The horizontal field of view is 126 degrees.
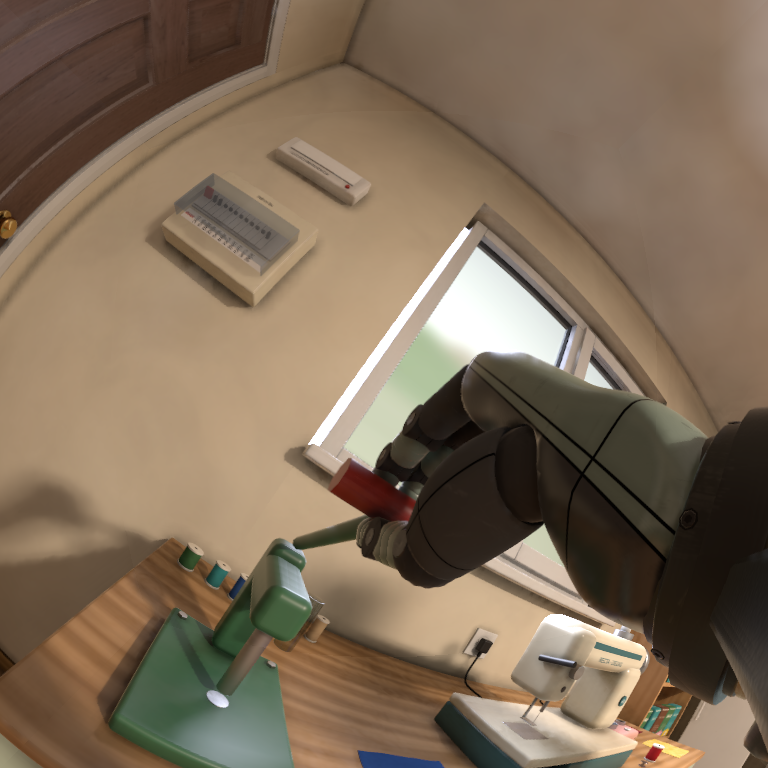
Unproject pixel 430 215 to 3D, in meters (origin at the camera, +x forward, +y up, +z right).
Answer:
(1.004, 0.532, 0.147)

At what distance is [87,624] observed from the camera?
0.19 metres

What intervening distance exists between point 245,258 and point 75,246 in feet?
1.75

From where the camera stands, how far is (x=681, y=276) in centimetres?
109.7

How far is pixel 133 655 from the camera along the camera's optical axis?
8.11 inches

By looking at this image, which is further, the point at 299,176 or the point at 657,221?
the point at 657,221

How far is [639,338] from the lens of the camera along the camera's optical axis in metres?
1.29

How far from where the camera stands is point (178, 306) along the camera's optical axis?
700 millimetres

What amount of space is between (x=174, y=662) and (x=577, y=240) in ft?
5.73

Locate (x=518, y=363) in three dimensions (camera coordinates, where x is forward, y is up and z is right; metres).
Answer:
(0.116, 0.007, 0.047)

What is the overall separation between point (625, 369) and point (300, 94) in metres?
1.79

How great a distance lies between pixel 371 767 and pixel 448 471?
1.397 feet

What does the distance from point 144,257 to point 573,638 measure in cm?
118.0

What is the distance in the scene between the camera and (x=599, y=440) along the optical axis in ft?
0.22

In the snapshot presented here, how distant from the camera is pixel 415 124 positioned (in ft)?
3.66

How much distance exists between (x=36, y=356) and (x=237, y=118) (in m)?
0.96

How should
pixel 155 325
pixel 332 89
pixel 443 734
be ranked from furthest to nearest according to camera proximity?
1. pixel 332 89
2. pixel 155 325
3. pixel 443 734

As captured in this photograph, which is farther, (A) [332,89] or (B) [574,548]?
(A) [332,89]

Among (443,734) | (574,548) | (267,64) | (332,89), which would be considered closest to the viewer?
(574,548)

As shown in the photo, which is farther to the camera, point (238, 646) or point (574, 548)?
point (238, 646)

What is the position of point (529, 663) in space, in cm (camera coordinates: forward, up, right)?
(40.0, -45.3, 23.6)

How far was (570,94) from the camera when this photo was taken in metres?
0.82

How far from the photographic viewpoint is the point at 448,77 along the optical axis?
1.00 m
